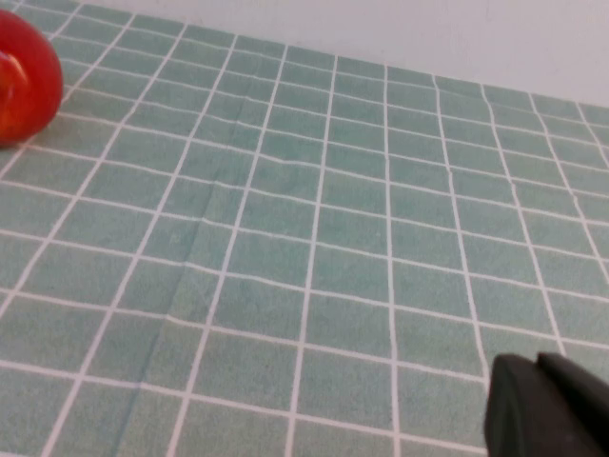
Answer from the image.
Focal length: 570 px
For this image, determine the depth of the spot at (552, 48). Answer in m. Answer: 0.515m
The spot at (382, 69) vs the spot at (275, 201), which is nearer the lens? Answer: the spot at (275, 201)
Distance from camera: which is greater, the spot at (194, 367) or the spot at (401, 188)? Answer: the spot at (401, 188)
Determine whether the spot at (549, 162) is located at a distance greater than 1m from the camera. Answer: no
